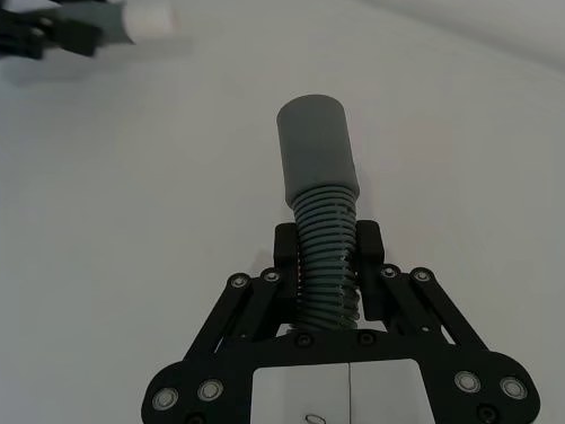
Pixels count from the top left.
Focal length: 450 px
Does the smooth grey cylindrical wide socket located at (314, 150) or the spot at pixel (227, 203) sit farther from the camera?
the spot at pixel (227, 203)
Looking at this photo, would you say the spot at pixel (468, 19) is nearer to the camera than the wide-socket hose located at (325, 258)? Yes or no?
no
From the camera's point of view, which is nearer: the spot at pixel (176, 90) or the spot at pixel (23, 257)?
the spot at pixel (23, 257)
